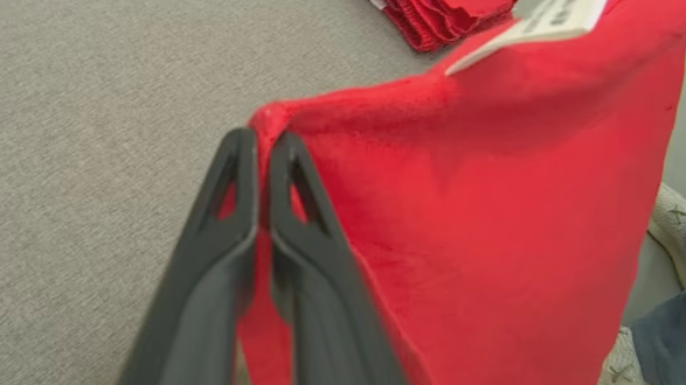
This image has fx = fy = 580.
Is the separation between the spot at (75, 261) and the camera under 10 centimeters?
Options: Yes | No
No

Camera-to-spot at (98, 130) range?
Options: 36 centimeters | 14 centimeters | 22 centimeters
36 centimeters

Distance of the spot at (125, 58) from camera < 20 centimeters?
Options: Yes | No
No

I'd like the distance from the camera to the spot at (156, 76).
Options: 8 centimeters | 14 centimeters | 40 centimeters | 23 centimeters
40 centimeters

